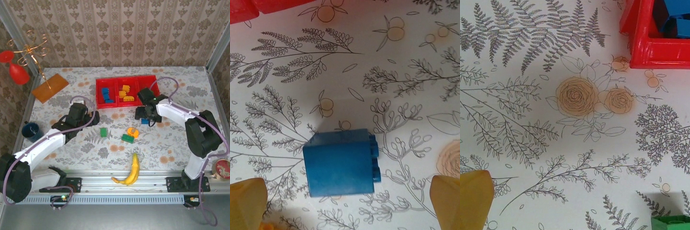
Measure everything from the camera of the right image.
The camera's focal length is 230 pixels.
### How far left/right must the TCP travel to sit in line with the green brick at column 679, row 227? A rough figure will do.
right 5 centimeters

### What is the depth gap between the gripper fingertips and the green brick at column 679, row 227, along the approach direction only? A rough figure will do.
4 centimeters

